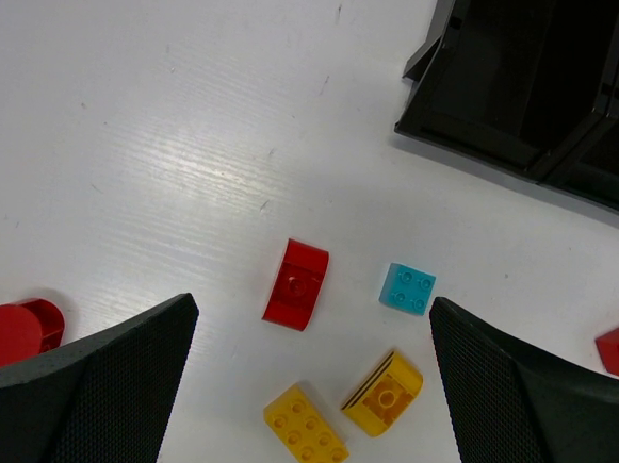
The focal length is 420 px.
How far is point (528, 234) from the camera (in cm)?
34.5
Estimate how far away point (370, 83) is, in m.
0.32
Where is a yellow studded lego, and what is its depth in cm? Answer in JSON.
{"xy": [292, 416], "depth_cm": 29.7}
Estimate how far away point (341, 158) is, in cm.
31.7
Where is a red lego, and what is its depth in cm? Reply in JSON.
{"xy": [294, 294], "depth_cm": 29.2}
